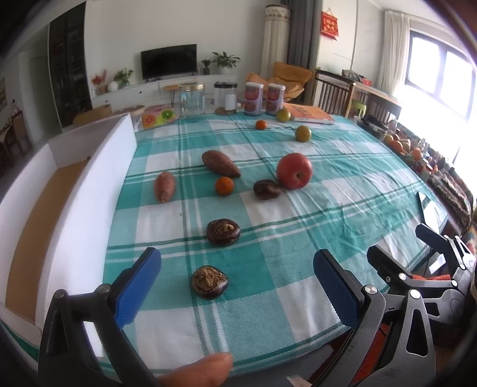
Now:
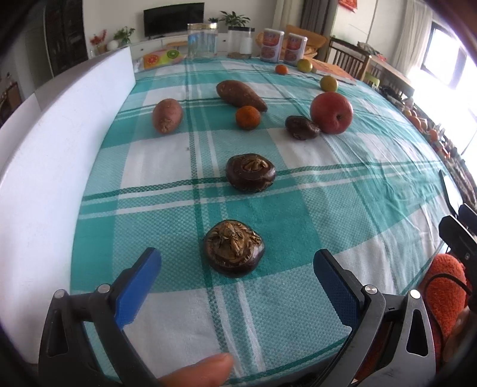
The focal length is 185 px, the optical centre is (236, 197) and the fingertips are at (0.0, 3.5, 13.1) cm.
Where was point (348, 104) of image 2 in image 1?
[305, 163]
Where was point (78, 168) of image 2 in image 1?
[102, 225]
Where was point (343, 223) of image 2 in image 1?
[292, 263]
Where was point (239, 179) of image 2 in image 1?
[213, 239]
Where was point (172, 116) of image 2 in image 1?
[168, 190]
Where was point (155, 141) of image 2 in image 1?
[157, 207]
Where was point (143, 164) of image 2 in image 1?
[150, 225]
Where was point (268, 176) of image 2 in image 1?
[233, 235]
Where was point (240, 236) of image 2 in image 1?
[211, 275]
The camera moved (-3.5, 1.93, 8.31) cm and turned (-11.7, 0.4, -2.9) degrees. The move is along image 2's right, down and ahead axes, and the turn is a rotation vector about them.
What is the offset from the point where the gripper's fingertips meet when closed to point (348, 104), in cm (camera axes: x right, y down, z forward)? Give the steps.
Same point in image 1: (305, 163)
Lens distortion: too large to triangulate
Depth by eye ≈ 20.1 cm
Right of the camera ≈ 15.8 cm
Down from the camera ≈ -13.1 cm
Offset = (right, down, depth) - fingertips = (15.8, -13.1, 20.1) - (0.0, 3.5, 13.1) = (15.8, -16.6, 7.0) cm
Would closing now pinch that exact spot? no
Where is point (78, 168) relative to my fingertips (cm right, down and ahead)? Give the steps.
Same point in image 1: (102, 225)
Lens distortion: too large to triangulate
Depth by eye ≈ 14.2 cm
Right of the camera ≈ -16.8 cm
Down from the camera ≈ -3.1 cm
Offset = (right, down, depth) - fingertips = (-16.8, -3.1, 14.2) - (0.0, 3.5, 13.1) = (-16.8, -6.6, 1.1) cm
Would closing now pinch that exact spot? no
